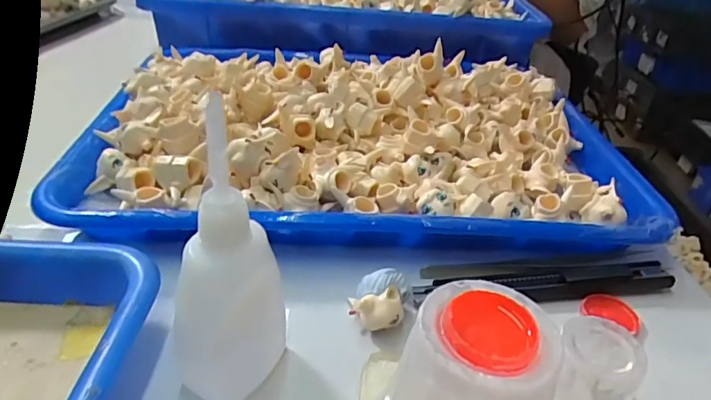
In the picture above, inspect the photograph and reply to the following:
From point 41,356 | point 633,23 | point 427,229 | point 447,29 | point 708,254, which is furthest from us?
point 633,23

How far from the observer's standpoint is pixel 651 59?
2.104m

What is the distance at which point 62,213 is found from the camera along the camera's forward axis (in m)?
0.243

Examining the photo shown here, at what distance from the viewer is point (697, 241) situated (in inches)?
27.41

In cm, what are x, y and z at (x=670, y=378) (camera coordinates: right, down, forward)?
(13.5, 7.6, 22.3)

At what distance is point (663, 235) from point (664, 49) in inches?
86.36

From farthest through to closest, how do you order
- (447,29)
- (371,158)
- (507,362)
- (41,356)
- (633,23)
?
1. (633,23)
2. (447,29)
3. (371,158)
4. (41,356)
5. (507,362)

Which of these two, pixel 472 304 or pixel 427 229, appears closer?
pixel 472 304

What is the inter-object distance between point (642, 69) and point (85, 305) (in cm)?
248.1

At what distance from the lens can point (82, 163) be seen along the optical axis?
0.952ft

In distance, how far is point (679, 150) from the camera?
6.624 ft

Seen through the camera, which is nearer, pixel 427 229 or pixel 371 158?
pixel 427 229

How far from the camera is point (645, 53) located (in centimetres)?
212.6

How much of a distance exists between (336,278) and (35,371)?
130 millimetres

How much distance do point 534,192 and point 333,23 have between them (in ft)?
0.811

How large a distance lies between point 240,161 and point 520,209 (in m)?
0.152

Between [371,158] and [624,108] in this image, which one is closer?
[371,158]

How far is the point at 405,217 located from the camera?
0.831 feet

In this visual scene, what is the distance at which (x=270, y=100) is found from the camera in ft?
1.083

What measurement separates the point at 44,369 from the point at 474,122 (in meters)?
0.270

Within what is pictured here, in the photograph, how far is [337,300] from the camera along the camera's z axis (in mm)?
246

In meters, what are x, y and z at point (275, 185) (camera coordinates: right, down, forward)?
(-0.042, -0.007, 0.271)

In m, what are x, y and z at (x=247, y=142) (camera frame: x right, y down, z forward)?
(-0.056, -0.030, 0.270)
